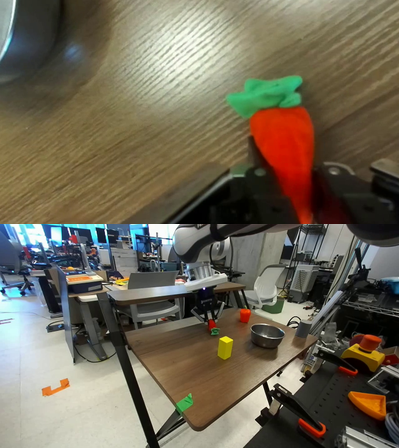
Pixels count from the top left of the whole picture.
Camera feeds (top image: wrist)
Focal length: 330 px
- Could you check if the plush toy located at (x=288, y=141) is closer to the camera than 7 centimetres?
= no
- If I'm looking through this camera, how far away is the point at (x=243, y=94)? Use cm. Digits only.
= 17.2
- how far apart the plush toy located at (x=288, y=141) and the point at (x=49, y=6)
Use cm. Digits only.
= 15.9
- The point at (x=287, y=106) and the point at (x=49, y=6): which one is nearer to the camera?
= point at (x=287, y=106)
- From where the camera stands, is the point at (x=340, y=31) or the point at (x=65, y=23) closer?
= point at (x=340, y=31)
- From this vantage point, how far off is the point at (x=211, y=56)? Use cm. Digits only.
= 18.8
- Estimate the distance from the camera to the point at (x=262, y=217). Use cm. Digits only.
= 9.6
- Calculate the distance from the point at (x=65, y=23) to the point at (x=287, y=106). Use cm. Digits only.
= 15.0
